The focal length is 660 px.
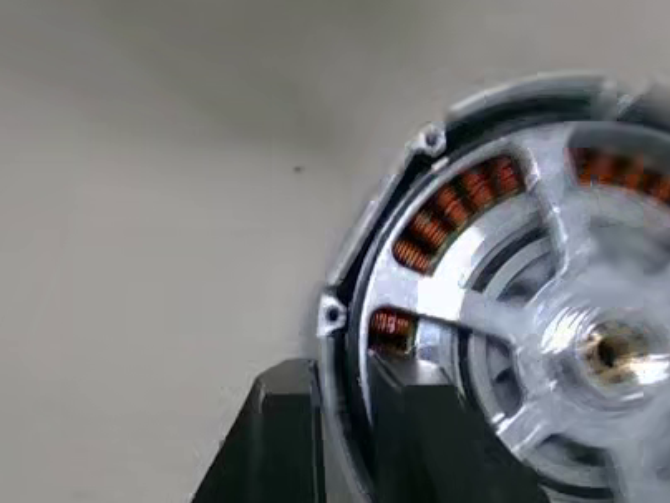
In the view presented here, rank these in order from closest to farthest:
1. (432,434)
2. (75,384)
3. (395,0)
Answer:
1. (432,434)
2. (75,384)
3. (395,0)

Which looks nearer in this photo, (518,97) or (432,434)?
(432,434)

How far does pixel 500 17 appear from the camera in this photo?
0.16 metres

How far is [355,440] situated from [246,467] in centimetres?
4.4

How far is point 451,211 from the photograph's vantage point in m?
0.11

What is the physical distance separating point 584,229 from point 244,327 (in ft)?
0.20

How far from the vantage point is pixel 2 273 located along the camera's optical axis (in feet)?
0.35

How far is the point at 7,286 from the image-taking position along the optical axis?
108 mm

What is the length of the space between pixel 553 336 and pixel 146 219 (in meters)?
0.07

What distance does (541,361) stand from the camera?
0.356 ft

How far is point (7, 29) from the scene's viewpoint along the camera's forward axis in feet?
0.38

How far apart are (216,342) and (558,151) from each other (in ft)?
0.22

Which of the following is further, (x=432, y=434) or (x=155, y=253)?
(x=155, y=253)

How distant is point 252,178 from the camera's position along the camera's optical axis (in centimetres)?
12.8

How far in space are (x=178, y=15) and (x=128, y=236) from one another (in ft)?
0.15

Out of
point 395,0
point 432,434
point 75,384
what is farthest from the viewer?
point 395,0

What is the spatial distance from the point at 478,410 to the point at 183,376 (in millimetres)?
51

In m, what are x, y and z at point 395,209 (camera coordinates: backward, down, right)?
(-0.113, -0.007, 0.010)

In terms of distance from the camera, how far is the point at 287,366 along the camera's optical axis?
0.10m

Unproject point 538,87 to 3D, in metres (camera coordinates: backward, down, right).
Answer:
(-0.122, -0.028, 0.035)

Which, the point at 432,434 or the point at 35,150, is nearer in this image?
the point at 432,434

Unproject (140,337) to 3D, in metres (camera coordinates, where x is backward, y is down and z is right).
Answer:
(-0.113, 0.015, -0.035)

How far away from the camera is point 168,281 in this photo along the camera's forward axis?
117 mm
